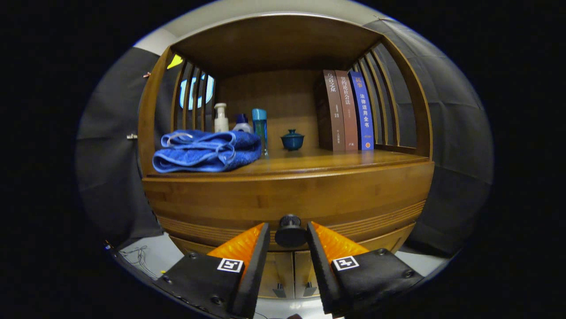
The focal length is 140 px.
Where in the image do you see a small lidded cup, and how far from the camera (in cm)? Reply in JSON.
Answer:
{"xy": [292, 140], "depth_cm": 39.2}

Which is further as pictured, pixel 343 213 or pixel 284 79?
pixel 284 79

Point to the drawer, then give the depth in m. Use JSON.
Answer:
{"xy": [287, 199], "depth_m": 0.167}

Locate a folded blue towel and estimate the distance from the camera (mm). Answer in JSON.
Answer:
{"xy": [207, 151], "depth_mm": 185}

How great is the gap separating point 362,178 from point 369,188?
0.064ft

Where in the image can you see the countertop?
[336,160]

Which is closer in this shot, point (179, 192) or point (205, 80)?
point (179, 192)

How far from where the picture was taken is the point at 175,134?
0.683ft

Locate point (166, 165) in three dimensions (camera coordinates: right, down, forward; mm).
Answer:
(-206, 1, 185)

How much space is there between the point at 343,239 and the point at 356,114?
35.7 centimetres

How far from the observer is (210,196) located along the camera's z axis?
0.549 ft

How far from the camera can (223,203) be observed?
6.67 inches

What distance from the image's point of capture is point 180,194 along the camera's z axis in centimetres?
16.6

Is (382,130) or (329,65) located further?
(329,65)

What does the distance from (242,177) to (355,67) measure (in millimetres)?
542

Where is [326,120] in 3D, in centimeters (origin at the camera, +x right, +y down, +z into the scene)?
(11.0, -14.4, 37.6)

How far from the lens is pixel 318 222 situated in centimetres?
17.3

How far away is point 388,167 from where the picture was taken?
16.4 cm

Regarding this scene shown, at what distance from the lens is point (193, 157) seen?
179 mm

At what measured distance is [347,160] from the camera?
0.702 feet

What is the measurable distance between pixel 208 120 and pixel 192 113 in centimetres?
10.5
